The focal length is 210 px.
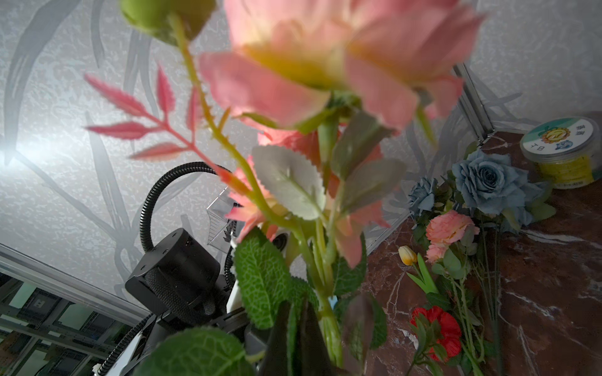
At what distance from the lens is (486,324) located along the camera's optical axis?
349mm

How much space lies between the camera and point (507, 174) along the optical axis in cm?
33.6

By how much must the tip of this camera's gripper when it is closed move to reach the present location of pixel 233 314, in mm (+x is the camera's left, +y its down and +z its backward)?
(49, 42, -73)

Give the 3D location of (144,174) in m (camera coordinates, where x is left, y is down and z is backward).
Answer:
(0.354, -0.032, -0.499)

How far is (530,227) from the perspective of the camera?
382 mm

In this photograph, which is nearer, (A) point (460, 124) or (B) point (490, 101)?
(B) point (490, 101)

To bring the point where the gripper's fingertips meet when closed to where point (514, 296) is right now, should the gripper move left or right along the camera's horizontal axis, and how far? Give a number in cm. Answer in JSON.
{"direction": "right", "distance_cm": 36.1}

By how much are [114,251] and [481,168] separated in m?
0.83

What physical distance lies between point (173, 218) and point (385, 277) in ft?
1.83

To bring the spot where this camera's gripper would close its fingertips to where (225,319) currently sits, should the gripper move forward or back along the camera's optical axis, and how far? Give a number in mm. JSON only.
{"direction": "forward", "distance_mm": 70}

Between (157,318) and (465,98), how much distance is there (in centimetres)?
73.9

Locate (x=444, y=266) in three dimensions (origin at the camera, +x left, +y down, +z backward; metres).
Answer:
(-0.286, 0.136, -0.401)

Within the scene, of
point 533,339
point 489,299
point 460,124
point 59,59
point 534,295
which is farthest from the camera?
point 460,124

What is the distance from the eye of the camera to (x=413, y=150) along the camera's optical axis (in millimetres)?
593

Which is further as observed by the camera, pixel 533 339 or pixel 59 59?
pixel 59 59

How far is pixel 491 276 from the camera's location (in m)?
0.38

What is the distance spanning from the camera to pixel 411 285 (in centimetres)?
47.0

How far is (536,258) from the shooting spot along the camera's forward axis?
35.3cm

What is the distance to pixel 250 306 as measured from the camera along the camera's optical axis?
9.3 centimetres

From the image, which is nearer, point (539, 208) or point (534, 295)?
point (534, 295)

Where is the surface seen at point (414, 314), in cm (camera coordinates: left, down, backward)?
(-23.0, 22.2, -40.2)

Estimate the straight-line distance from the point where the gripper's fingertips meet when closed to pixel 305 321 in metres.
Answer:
0.02

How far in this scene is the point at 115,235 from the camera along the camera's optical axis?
53.7cm

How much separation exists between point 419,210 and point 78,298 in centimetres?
86.8

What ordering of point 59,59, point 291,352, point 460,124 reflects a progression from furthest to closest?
point 460,124 → point 59,59 → point 291,352

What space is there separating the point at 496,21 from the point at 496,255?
0.40 metres

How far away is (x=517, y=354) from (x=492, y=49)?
0.51 m
